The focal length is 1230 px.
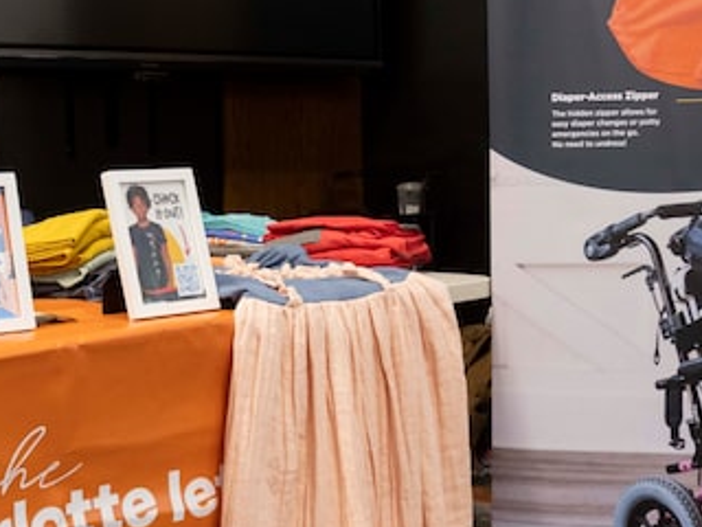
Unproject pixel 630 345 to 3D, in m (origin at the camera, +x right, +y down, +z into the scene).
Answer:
(0.44, 0.13, 2.10)

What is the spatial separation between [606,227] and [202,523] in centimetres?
84

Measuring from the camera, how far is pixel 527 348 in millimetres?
2107

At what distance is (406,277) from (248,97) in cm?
242

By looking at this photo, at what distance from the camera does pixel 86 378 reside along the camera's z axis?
151 cm

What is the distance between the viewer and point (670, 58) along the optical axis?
209 cm

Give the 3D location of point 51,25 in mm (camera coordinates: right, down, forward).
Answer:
(-839, -672, 3384)

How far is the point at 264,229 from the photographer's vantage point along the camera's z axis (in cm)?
223

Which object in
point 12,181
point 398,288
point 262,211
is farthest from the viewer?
point 262,211

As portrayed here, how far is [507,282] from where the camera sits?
211cm

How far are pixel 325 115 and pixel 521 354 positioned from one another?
8.34ft

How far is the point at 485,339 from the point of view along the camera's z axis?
363cm

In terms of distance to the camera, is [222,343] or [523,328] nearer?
[222,343]

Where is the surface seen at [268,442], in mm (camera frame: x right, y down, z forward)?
(-115, 246, 1701)

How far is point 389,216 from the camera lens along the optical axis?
14.8 ft

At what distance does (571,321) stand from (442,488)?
15.4 inches

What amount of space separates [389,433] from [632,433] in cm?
47

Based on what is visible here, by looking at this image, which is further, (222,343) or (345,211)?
(345,211)

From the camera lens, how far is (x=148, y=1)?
363 cm

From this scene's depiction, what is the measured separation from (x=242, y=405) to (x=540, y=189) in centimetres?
69

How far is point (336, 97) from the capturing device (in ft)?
15.0

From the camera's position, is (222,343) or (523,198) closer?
(222,343)

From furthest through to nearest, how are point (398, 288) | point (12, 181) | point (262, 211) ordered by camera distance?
point (262, 211)
point (398, 288)
point (12, 181)
